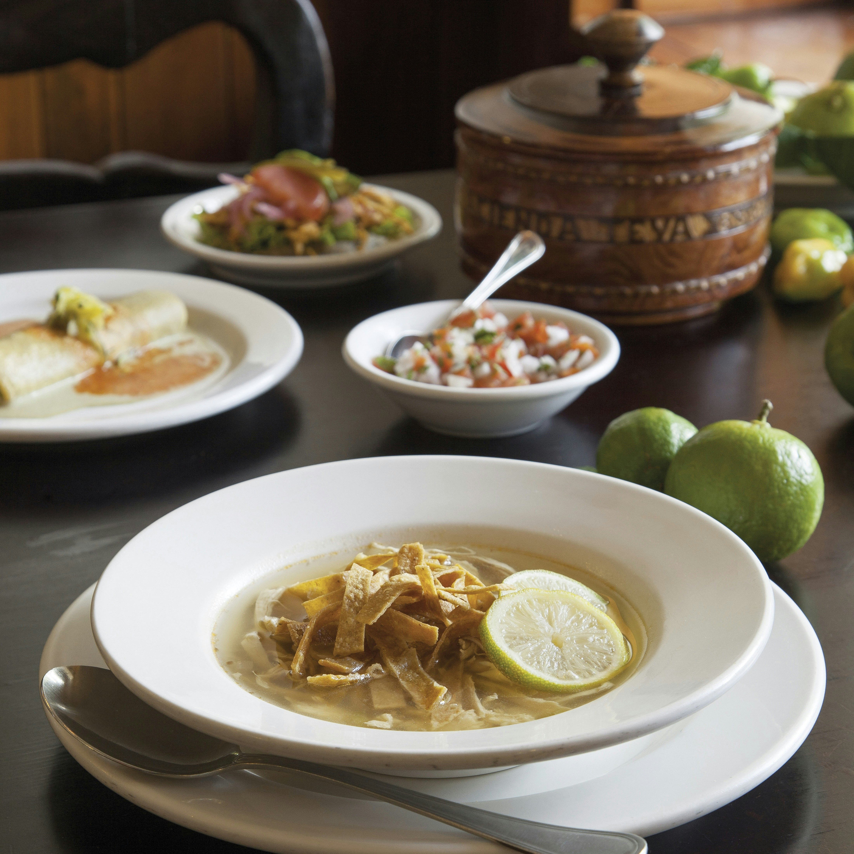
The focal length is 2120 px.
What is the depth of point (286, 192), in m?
1.348
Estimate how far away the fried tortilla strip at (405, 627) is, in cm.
91.6
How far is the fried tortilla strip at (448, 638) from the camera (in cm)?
91.9
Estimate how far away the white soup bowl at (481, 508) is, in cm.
92.1
